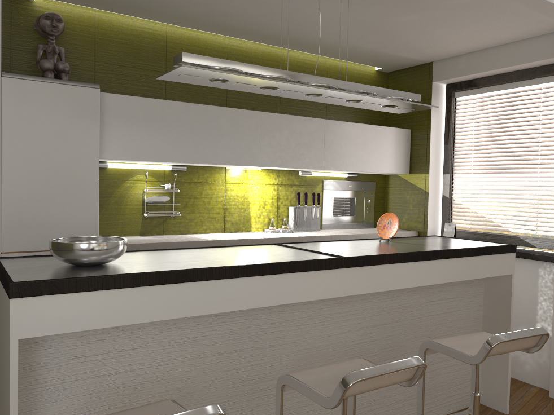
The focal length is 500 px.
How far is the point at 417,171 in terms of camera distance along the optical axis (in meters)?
4.78

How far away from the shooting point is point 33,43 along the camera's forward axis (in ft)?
10.9

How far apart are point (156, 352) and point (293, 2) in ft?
7.53

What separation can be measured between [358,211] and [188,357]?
2991 mm

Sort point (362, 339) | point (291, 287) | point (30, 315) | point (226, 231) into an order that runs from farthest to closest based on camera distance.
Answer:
point (226, 231)
point (362, 339)
point (291, 287)
point (30, 315)

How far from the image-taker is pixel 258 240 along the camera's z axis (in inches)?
149

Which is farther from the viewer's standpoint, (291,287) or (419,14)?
(419,14)

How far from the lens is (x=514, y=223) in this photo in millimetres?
4150

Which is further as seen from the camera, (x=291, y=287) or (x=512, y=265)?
(x=512, y=265)

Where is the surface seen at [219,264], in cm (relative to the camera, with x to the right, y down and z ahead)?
(-25, 25, 219)

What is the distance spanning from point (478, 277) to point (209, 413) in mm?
2222

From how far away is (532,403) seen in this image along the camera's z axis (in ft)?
11.5

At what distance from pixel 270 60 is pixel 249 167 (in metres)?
0.97

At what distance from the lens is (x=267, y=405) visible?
252 centimetres

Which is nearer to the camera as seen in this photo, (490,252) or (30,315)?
(30,315)

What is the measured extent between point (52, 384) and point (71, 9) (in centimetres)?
257

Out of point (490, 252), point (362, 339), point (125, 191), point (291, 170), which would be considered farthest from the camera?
point (291, 170)

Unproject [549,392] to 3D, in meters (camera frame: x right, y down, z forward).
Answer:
(1.97, 1.34, 3.62)

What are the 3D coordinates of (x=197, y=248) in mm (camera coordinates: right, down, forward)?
(-432, 224, 2742)

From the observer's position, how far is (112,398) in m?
2.09

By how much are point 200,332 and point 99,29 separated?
2386 millimetres

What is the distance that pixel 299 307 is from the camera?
2.60 meters

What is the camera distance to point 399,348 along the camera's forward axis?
9.91 ft
